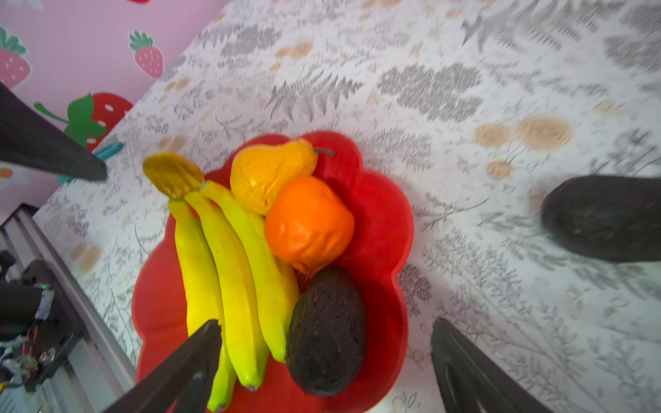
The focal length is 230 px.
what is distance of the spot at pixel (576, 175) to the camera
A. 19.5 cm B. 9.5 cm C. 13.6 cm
A
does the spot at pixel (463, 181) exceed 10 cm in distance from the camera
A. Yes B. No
A
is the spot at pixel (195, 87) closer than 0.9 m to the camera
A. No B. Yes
B
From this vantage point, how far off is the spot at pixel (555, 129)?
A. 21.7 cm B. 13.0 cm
A
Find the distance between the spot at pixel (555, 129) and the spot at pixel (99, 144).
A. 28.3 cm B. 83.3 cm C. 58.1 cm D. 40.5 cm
B
